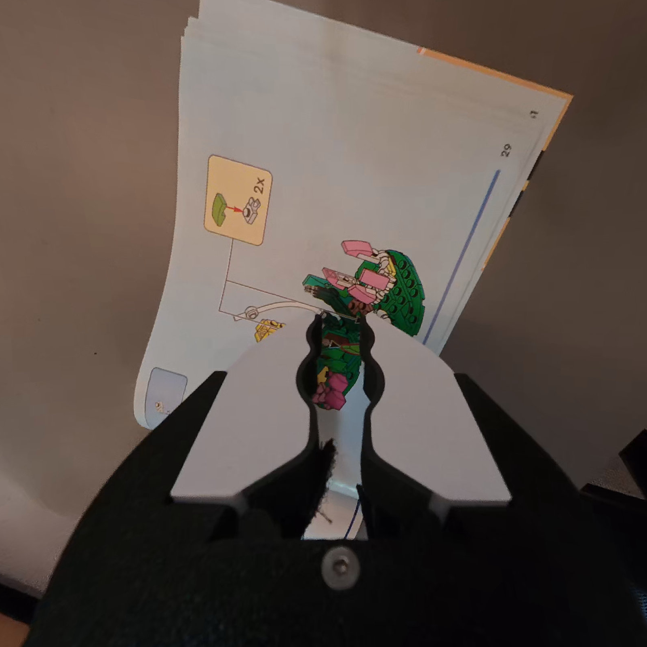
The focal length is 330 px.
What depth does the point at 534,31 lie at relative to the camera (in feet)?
0.334

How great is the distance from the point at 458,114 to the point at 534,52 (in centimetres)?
2.5

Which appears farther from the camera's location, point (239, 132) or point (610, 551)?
point (239, 132)

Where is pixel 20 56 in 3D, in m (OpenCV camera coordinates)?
(-0.117, -0.103, 0.139)

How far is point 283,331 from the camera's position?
114 millimetres

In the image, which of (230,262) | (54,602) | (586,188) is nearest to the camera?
(54,602)

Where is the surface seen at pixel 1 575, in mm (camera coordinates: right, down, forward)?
(-307, 243, 313)

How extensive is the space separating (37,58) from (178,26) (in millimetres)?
62

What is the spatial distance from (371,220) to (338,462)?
0.420 ft

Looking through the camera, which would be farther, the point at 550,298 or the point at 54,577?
the point at 550,298

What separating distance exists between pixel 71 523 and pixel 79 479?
0.189 feet

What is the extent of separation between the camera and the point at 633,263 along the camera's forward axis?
0.115 m

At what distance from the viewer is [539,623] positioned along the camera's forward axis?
1.59 inches

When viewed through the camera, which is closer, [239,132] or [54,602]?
[54,602]

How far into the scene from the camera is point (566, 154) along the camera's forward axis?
0.360 ft

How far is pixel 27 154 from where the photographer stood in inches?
6.03

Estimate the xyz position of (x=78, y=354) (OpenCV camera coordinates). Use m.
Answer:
(-0.138, 0.018, 0.190)

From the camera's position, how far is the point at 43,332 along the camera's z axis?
18.9cm

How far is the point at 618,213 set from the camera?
112 mm

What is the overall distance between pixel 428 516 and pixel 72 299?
0.647 ft

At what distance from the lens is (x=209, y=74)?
0.126m

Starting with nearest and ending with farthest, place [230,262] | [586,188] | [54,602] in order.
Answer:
1. [54,602]
2. [586,188]
3. [230,262]
